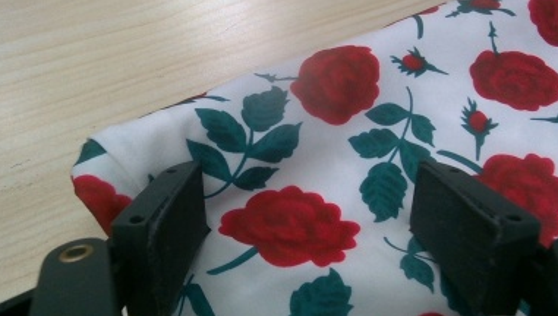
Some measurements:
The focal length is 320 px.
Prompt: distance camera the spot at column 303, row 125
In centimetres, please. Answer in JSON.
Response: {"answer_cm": 11.1}

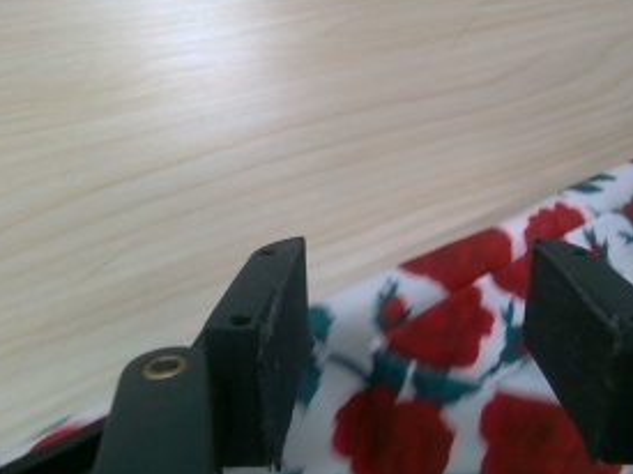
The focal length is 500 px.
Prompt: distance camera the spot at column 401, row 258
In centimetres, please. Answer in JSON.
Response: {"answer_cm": 17.4}

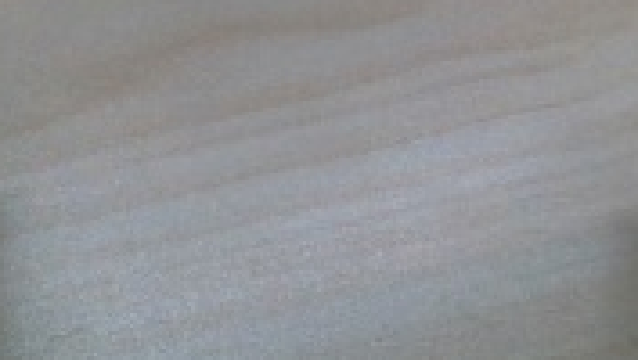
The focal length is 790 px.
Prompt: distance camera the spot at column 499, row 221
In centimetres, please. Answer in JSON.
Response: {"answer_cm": 10.5}

